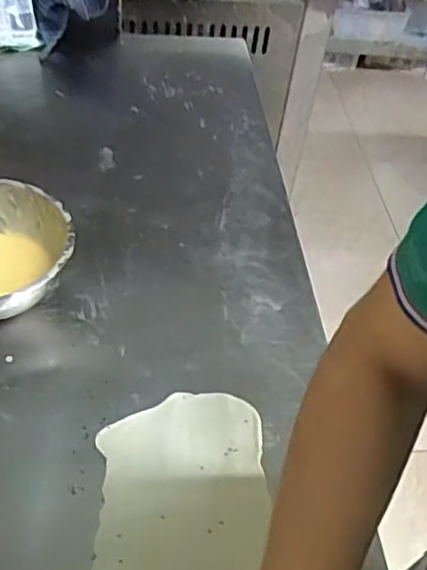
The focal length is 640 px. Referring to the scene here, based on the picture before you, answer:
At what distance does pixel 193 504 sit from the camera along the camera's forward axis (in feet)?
1.634

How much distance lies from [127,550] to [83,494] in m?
0.060

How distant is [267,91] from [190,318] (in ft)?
2.190

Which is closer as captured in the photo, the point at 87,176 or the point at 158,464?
the point at 158,464

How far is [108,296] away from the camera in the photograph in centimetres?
64.2

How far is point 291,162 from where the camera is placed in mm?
1377

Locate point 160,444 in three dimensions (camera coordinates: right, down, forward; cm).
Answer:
(-4.6, 13.7, 53.4)

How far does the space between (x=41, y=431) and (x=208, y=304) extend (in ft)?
0.704

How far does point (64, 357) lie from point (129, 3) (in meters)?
0.671

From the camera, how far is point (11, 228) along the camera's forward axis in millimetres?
670

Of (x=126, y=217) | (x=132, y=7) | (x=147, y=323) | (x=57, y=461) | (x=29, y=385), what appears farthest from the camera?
(x=132, y=7)

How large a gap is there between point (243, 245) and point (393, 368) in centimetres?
38.7

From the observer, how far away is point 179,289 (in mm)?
661

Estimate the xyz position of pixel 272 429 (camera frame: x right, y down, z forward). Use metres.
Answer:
(0.053, 0.128, 0.559)

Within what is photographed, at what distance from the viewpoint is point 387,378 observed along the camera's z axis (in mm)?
357

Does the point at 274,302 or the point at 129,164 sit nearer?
the point at 274,302

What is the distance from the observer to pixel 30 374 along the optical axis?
0.575 metres

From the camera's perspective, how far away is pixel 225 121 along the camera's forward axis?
2.927ft

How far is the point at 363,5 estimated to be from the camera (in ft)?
7.593

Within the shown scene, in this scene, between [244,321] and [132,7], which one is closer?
[244,321]

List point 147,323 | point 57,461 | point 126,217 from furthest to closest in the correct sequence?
point 126,217, point 147,323, point 57,461

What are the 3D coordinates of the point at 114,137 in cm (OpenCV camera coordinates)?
(-12.7, -18.8, 83.2)

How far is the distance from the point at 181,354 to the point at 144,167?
292 millimetres
